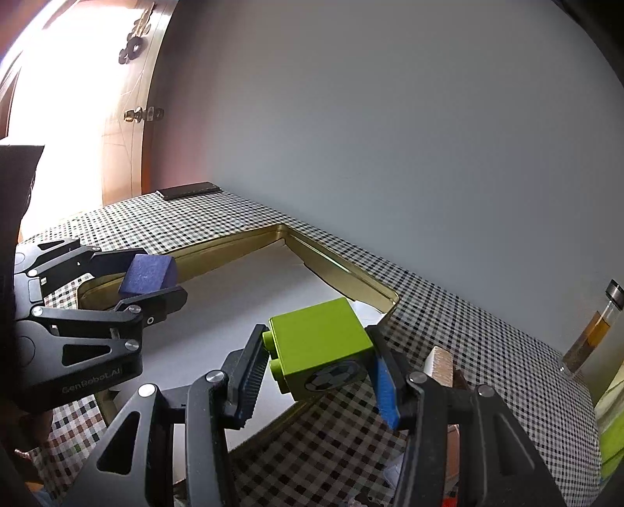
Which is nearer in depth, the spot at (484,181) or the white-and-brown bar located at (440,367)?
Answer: the white-and-brown bar located at (440,367)
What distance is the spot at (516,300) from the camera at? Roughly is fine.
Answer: about 303 mm
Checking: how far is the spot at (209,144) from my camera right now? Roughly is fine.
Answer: about 508 mm
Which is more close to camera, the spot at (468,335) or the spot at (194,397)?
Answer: the spot at (194,397)
